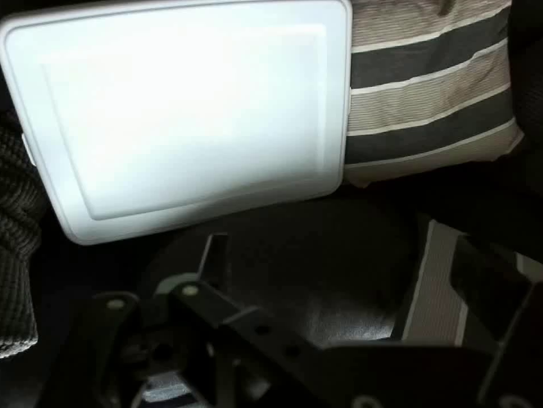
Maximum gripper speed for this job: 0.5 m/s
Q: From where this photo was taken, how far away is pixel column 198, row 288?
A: About 11.5 centimeters from the camera.
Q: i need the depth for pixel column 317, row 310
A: About 76.9 centimeters from the camera.
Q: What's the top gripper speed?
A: 0.5 m/s
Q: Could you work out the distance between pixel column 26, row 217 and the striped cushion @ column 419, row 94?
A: About 76.4 centimeters apart.
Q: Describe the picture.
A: A robot gripper is in front of a pale plastic lid or tray, with striped cushions and dark fabric around it.
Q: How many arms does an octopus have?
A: Eight
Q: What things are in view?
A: White plastic lid or tray, striped cushions, dark ribbed fabric, gripper
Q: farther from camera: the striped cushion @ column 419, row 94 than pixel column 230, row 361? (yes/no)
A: yes
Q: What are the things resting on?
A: They seem to be on a dark, slightly shiny seat, like a sofa.
